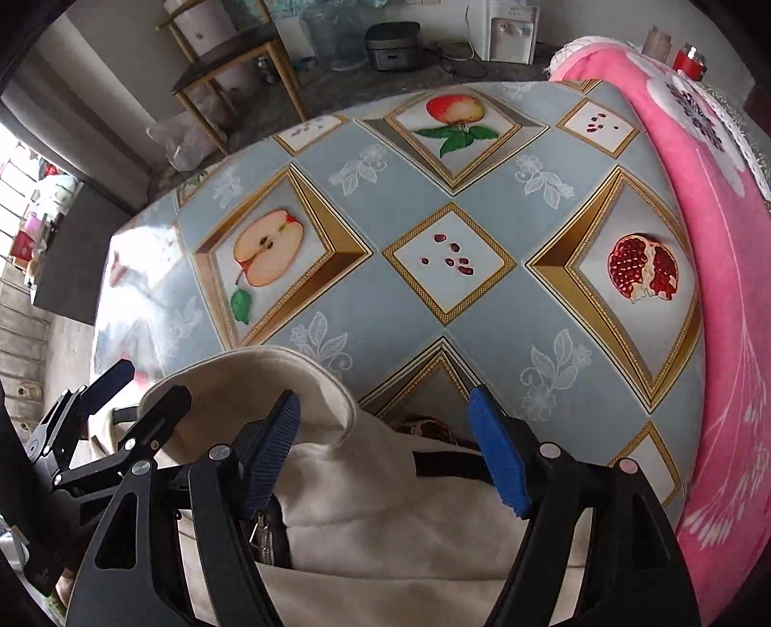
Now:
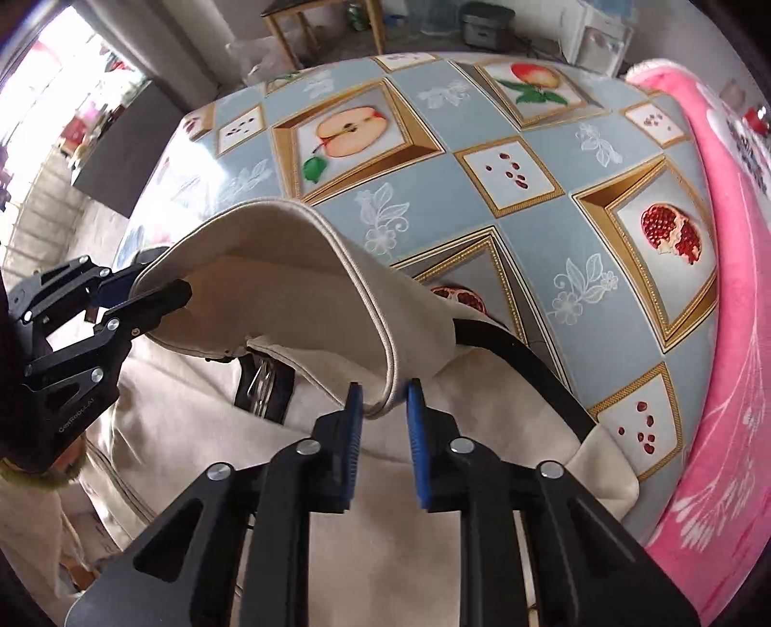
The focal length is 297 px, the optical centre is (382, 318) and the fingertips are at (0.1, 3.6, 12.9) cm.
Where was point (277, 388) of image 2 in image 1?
[274, 533]
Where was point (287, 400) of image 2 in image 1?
[287, 544]
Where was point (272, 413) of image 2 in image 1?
[277, 559]
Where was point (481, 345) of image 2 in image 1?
[453, 477]
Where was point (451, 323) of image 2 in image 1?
[412, 457]
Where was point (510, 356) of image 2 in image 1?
[482, 476]
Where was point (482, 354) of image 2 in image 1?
[456, 483]
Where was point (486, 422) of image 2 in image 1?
[474, 533]
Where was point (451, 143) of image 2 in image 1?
[377, 240]
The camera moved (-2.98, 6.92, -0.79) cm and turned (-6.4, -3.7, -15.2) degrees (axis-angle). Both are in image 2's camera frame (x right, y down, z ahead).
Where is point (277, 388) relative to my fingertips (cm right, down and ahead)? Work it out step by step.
Match in image 1: (274, 533)
Lens distortion: too large to triangulate
Estimated depth ≈ 18.7 cm
Right of the camera ≈ -7.0 cm
Down from the camera ≈ 4.7 cm
Offset = (right, down, depth) − fingertips = (-7.0, 4.7, 18.7) − (0.1, 3.6, 12.9) = (-7.1, 1.1, 5.8) cm
Between the fingers? no
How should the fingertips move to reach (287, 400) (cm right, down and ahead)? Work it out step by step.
Match in image 1: (287, 544)
Lens distortion: too large to triangulate
Estimated depth ≈ 18.4 cm
Right of the camera ≈ -6.2 cm
Down from the camera ≈ 5.4 cm
Offset = (right, down, depth) − fingertips = (-6.2, 5.4, 18.4) − (0.1, 3.6, 12.9) = (-6.3, 1.8, 5.5) cm
Between the fingers? no
